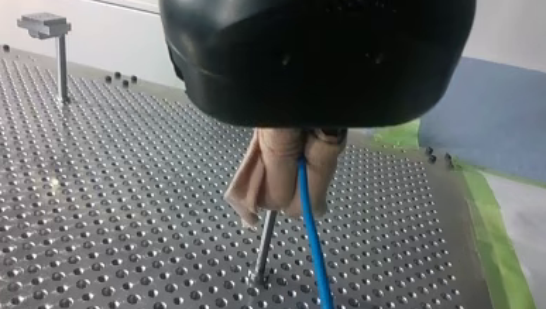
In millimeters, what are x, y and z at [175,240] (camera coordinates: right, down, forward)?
(-87, 77, 378)

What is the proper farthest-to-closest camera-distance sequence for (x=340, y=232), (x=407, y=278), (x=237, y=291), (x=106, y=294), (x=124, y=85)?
(x=124, y=85), (x=340, y=232), (x=407, y=278), (x=237, y=291), (x=106, y=294)

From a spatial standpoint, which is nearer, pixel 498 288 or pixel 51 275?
pixel 51 275

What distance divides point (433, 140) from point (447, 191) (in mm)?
225

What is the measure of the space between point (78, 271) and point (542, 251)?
1.585 ft

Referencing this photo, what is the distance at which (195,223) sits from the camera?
15.96 inches

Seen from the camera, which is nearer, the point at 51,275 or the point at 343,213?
the point at 51,275

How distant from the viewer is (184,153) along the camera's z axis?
20.71 inches

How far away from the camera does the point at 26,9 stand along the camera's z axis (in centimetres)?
116.4

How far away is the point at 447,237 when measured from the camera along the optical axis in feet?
1.535

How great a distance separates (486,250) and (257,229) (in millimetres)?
251

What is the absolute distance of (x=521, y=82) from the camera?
3.320ft

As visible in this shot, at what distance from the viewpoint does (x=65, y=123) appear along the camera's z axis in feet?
1.777

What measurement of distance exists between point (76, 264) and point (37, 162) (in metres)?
0.169

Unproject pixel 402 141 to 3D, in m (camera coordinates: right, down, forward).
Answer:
(0.215, -0.021, 0.715)

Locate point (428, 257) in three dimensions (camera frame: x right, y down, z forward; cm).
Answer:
(15.5, 10.3, 42.8)

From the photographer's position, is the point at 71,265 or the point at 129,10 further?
the point at 129,10

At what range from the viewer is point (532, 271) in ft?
1.468

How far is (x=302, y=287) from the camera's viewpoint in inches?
14.13

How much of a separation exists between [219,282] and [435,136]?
1.899 feet

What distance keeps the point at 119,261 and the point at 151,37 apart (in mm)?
913

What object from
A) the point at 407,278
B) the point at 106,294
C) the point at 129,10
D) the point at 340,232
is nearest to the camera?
the point at 106,294

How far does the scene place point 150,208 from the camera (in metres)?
0.414
